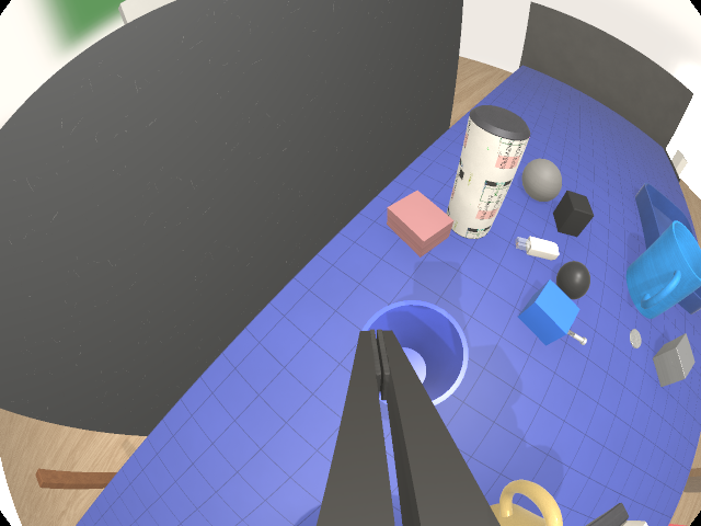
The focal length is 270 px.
camera to the block at [418, 223] longer than camera to the cup at [426, 344]? Reply YES or NO.
YES
how far away is the bolt at [577, 338] from the camera in this shot
(in cm) Digits only.
19.0
Tell me the distance from the viewpoint to the spot at [571, 322]. (in cm) Digits only.
17.3
